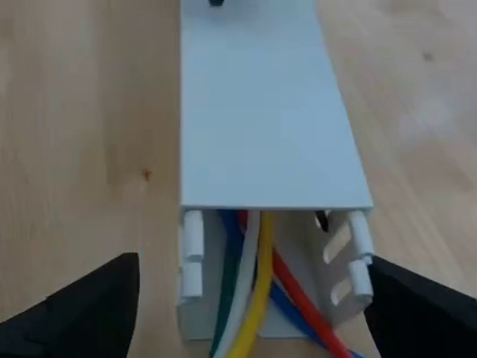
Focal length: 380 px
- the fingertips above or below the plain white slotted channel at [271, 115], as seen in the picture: below
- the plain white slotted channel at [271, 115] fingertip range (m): 0.05
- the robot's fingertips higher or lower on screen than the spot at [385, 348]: higher
